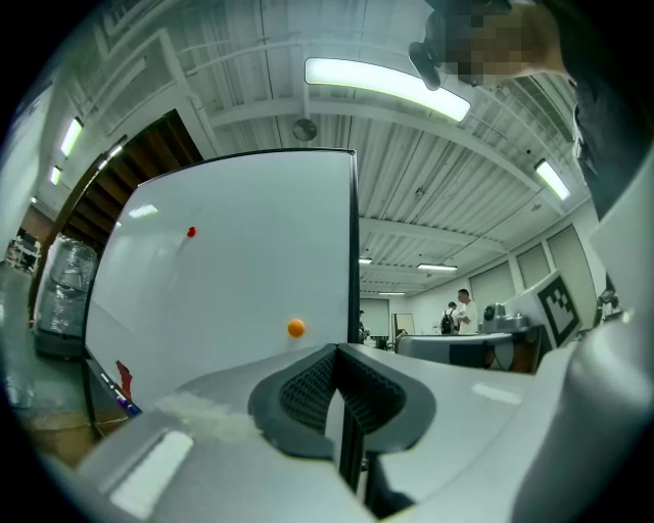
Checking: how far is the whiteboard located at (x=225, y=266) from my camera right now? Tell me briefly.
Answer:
0.304 metres, roughly.
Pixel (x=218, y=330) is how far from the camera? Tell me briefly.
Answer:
About 0.259 metres.
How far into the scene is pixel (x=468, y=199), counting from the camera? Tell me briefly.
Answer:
Around 1.749 metres.
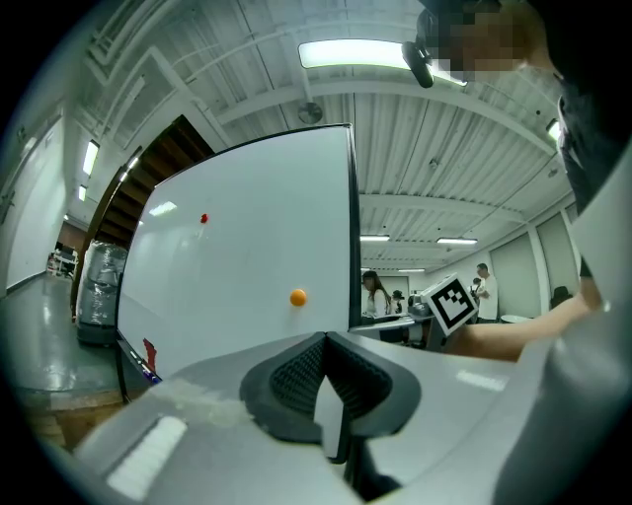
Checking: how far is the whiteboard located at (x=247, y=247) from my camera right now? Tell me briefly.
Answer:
0.307 metres, roughly.
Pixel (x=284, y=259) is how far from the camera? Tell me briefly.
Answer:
About 0.290 metres.
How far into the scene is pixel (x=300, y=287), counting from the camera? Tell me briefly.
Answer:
Around 0.270 metres.
